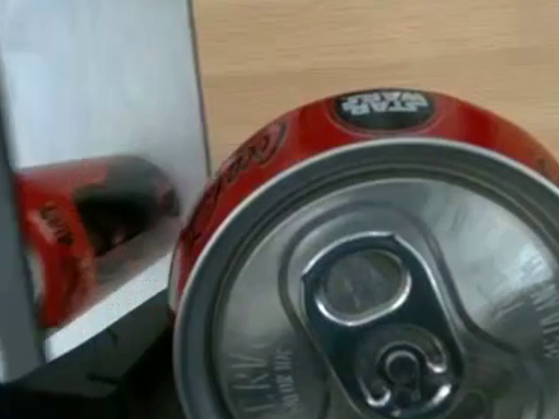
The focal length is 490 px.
How far from the tips of my gripper is the red cola can at 97,203? Reply in plain English.
The gap is 5.5 inches.

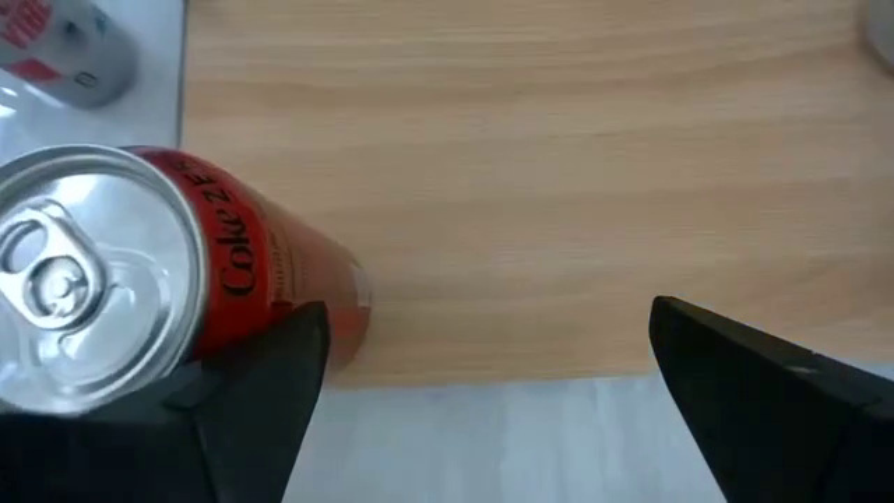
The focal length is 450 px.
How far from the tips of my gripper is the red Coca-Cola aluminium can at 159,263? Reply in plain English.
The gap is 2.8 inches.

